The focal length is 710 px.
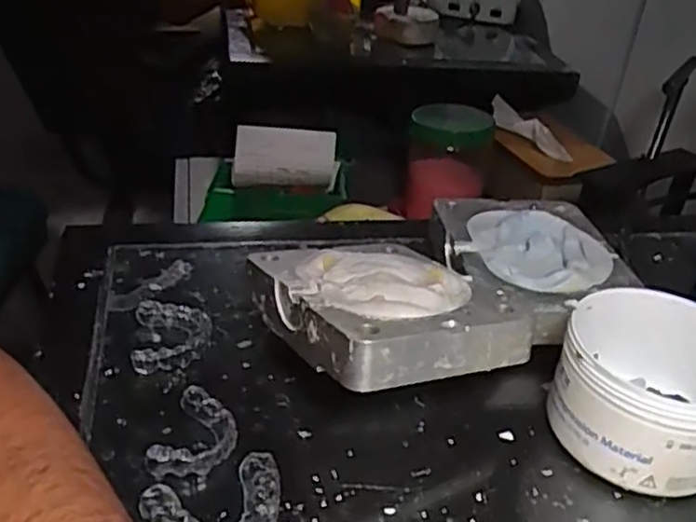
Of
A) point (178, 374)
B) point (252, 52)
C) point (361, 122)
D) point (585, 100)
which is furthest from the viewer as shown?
point (361, 122)

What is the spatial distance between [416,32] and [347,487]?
897mm

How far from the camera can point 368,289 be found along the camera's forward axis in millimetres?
369

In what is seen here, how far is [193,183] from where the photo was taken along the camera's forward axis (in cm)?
110.9

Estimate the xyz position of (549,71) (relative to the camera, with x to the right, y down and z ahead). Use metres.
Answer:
(0.292, -0.275, 1.036)

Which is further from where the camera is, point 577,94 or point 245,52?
point 577,94

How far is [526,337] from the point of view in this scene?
35.7cm

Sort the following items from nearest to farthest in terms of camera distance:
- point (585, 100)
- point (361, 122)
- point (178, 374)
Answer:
point (178, 374) → point (585, 100) → point (361, 122)

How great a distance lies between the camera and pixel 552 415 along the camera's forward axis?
369 millimetres

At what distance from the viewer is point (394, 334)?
324 millimetres

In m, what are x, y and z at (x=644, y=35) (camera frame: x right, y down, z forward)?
(0.395, -0.300, 0.951)

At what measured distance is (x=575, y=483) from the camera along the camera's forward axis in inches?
13.64

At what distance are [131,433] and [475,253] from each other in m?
0.234

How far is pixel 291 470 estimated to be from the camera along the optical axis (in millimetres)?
336

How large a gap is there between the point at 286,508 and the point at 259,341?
0.119 m

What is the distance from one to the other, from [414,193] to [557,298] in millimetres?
492

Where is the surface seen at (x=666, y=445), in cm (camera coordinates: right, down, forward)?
(14.4, 8.3, 32.2)

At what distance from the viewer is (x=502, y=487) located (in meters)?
0.340

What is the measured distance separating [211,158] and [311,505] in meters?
0.790

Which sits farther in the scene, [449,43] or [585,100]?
[449,43]

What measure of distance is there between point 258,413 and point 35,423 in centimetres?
12.5

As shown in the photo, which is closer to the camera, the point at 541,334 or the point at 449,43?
the point at 541,334

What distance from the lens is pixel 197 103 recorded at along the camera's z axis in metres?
1.112
